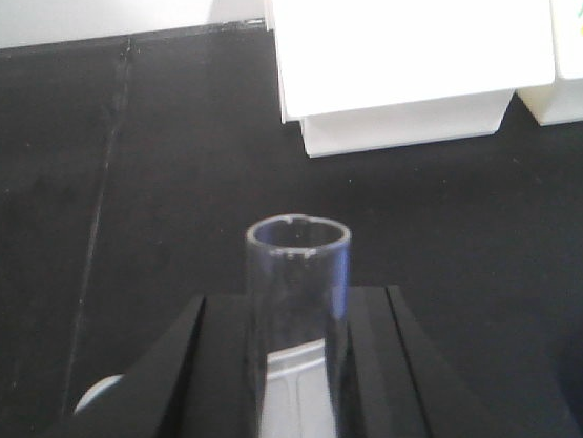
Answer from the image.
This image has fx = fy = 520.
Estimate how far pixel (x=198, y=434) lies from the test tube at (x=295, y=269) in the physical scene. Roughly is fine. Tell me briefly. The straight-line distance between the test tube at (x=295, y=269) and pixel (x=198, y=434) is 3 centimetres.
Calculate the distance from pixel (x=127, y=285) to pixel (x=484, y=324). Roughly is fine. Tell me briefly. The estimated distance from pixel (x=484, y=324) to pixel (x=127, y=285) is 19 centimetres.
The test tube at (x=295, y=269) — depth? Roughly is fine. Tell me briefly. The test tube at (x=295, y=269) lies at roughly 9 centimetres from the camera.
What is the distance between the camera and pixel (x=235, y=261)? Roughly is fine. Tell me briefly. The z-distance from the camera to pixel (x=235, y=261) is 30 centimetres.
